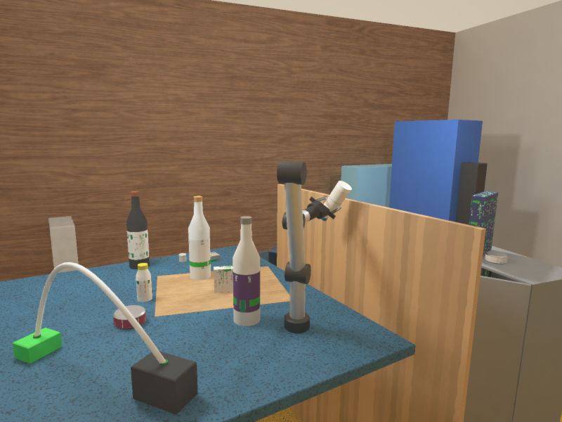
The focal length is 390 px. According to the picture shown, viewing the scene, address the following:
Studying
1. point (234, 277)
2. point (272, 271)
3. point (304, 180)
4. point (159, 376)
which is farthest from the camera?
point (272, 271)

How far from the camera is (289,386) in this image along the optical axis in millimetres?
824

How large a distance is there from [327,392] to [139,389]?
1.179m

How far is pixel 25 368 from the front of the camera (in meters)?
0.878

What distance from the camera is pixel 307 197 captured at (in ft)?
5.656

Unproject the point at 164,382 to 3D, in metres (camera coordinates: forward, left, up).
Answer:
(0.733, 0.221, -0.325)

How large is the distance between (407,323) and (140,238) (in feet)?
3.355

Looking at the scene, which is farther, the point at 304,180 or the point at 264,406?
the point at 304,180

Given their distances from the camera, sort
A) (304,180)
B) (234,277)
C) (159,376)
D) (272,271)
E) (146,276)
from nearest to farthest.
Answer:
(159,376) < (304,180) < (234,277) < (146,276) < (272,271)

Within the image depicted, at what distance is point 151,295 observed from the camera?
1.245 meters

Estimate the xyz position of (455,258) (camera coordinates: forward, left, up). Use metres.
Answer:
(1.121, -0.504, -0.137)

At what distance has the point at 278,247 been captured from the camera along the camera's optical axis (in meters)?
1.983

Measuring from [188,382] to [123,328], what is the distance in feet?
1.238

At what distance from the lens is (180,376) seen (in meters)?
0.737

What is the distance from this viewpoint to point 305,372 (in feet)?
2.864

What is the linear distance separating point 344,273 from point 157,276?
723 millimetres

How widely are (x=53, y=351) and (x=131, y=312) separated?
0.201 metres

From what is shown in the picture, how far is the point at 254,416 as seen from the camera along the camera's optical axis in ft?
2.485

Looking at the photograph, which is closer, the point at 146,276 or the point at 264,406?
the point at 264,406

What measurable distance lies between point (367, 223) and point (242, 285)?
57.4 centimetres

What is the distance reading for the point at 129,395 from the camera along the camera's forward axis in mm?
790

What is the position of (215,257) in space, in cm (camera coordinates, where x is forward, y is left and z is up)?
(162.0, 27.4, -19.5)
